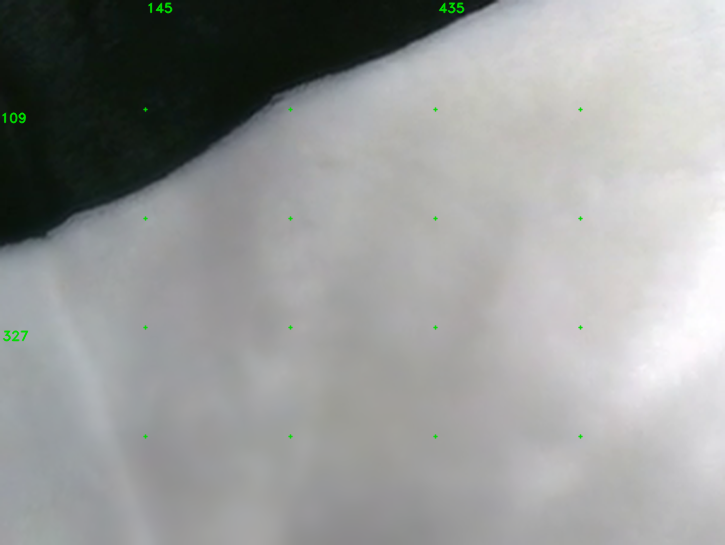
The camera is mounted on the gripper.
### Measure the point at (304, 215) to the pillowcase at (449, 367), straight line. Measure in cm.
Between the point at (304, 215) and the pillowcase at (449, 367), the distance is 3.2 centimeters.

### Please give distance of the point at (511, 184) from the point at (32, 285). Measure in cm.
The straight-line distance between the point at (511, 184) and the point at (32, 285) is 7.6 centimeters.

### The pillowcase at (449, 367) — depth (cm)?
In camera coordinates, the pillowcase at (449, 367) has a depth of 16.1 centimeters.

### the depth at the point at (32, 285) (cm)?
The camera's distance to the point at (32, 285) comes out to 17.0 centimeters.

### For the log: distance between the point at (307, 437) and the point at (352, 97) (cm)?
distance from the point at (307, 437) to the point at (352, 97) is roughly 5.3 centimeters

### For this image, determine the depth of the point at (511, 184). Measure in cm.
The depth of the point at (511, 184) is 15.8 centimeters.

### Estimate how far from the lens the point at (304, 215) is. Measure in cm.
The distance from the camera to the point at (304, 215) is 16.3 centimeters.

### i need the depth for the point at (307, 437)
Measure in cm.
As far as I can tell, the point at (307, 437) is 16.6 centimeters from the camera.

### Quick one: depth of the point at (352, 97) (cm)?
Relative to the camera, the point at (352, 97) sits at a depth of 16.1 centimeters.

